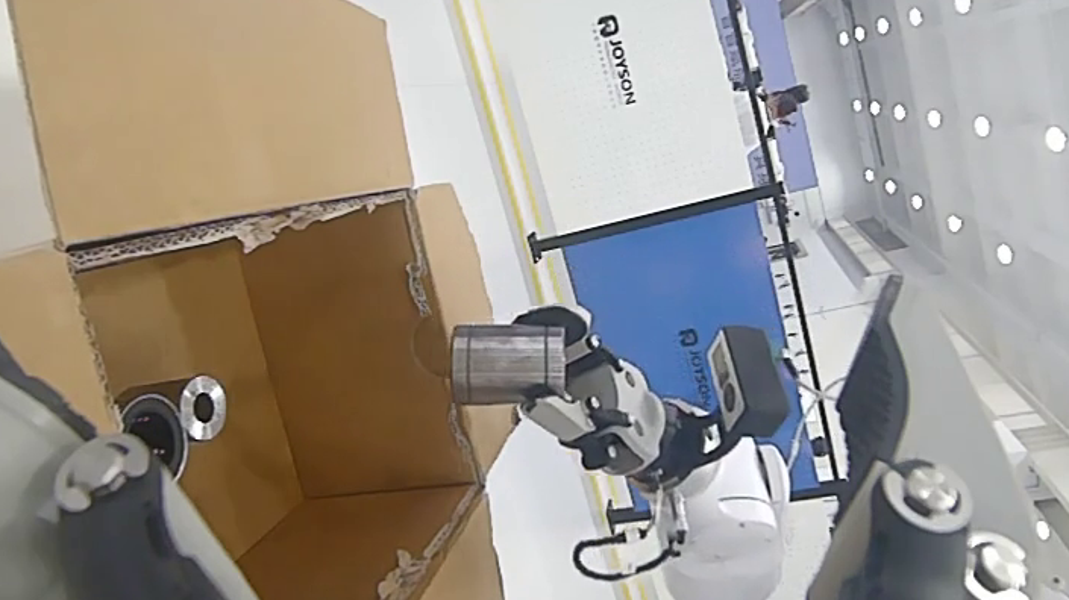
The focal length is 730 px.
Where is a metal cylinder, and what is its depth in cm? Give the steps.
Position in the image: (499, 364)
Opposite edges: (451, 364), (564, 364)
Span in the image = 564 − 451 = 113 px
Physical span ≈ 7.0 cm
Distance from the camera = focal length × physical span / span in the image = 730 × 7.0 / 113 = 45.2 cm
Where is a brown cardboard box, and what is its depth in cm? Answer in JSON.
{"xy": [244, 226], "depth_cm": 34.3}
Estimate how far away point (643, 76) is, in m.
3.022
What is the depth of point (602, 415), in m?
0.464
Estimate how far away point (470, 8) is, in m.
3.206
